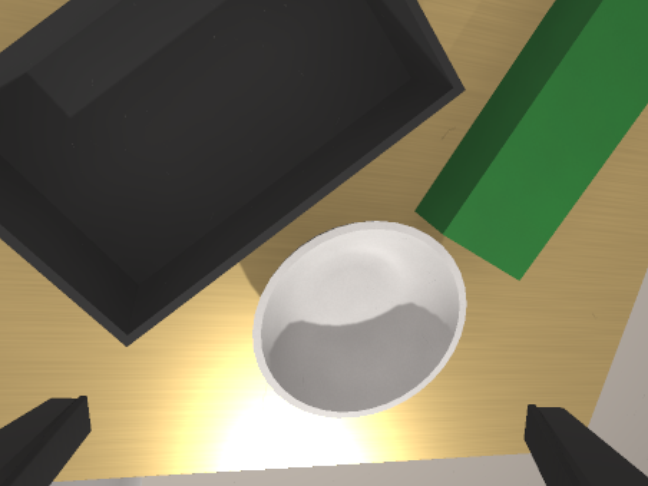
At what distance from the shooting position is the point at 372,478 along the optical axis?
134.0 cm

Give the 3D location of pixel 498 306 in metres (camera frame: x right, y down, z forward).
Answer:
(0.080, 0.029, 0.240)

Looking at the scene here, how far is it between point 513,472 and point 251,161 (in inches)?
60.28

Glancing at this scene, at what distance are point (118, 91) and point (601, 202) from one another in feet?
0.661

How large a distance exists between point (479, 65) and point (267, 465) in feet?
0.633

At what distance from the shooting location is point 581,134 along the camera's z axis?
0.185 meters

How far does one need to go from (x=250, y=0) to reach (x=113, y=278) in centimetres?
10.2

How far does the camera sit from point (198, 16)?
167 mm

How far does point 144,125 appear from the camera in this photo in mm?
176

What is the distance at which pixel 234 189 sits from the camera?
19.0cm

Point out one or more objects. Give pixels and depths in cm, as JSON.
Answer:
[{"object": "bowl", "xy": [359, 318], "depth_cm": 22.1}, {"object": "block", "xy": [571, 96], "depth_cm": 17.9}, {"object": "tray", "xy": [191, 101], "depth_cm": 17.6}]

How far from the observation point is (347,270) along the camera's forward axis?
0.692ft

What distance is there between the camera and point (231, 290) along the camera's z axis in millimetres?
208

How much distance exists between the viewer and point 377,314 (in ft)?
0.728

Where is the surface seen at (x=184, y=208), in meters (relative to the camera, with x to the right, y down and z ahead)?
(-0.049, -0.012, 0.189)
